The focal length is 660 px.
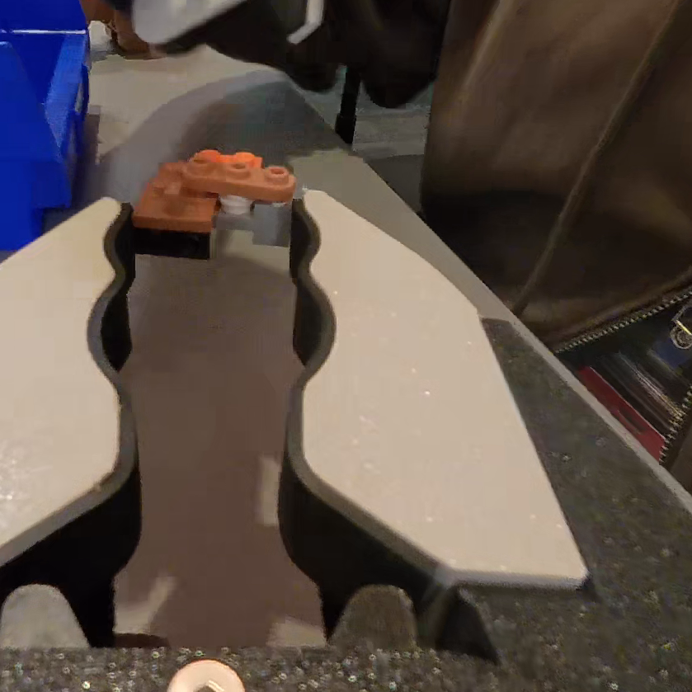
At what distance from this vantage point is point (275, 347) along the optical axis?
274mm

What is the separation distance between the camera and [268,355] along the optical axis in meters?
0.27

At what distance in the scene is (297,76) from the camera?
40.8 cm

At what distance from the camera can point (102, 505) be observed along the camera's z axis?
6.9cm

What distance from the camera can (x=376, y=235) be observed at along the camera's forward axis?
114 millimetres
